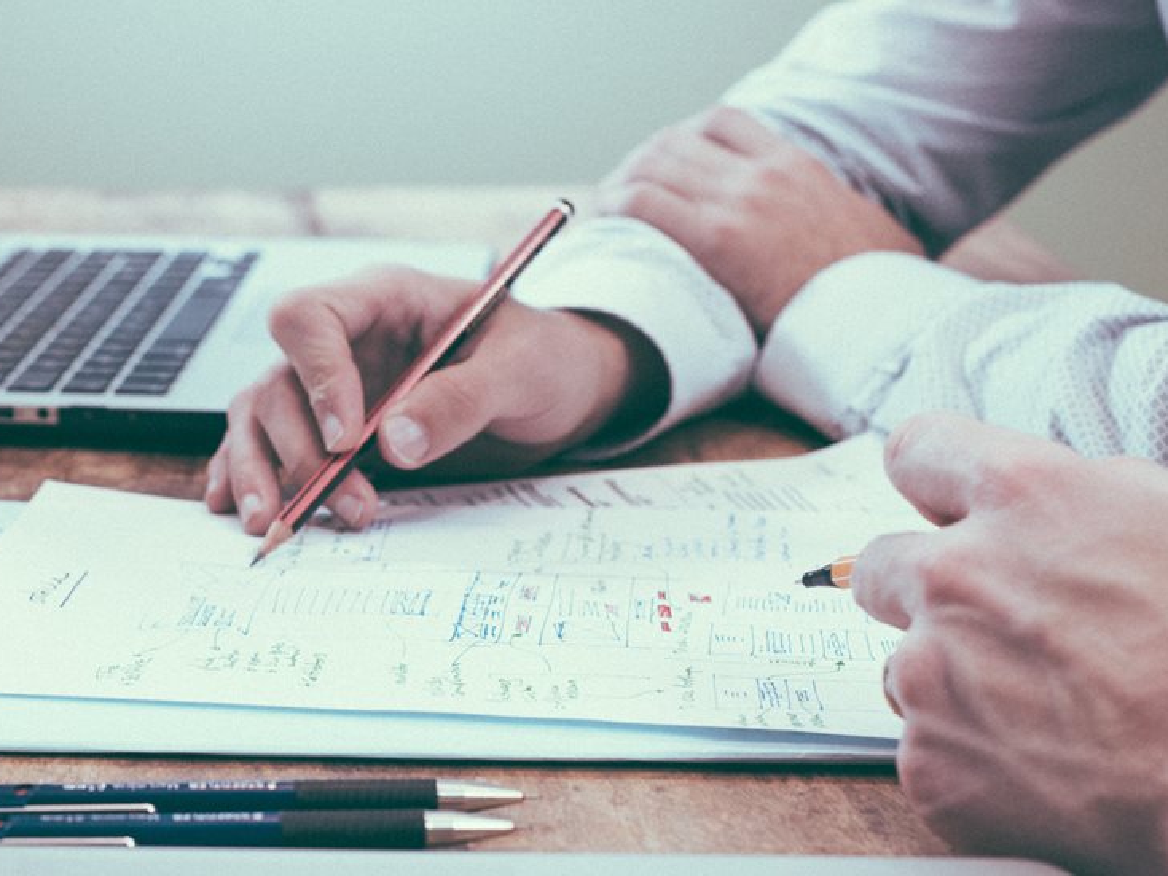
the blue pen at (204, 832) distance from the red pencil at (415, 376): 0.194 m
farther one between the laptop keyboard at (74, 324) and the handwritten note at (418, 617): the laptop keyboard
distance camera to the blue pen at (204, 832): 0.391 m
straight-line distance the handwritten note at (418, 617) to the spot at (427, 411): 0.081 m
the spot at (346, 695) or the red pencil at (415, 376) farther away: the red pencil at (415, 376)
depth to the spot at (276, 537): 0.511 m
